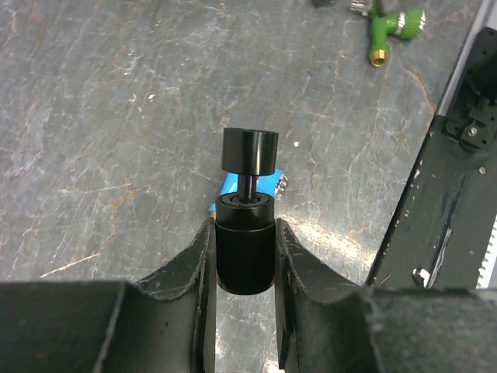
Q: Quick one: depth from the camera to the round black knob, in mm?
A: 119
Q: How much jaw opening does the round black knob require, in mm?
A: 22
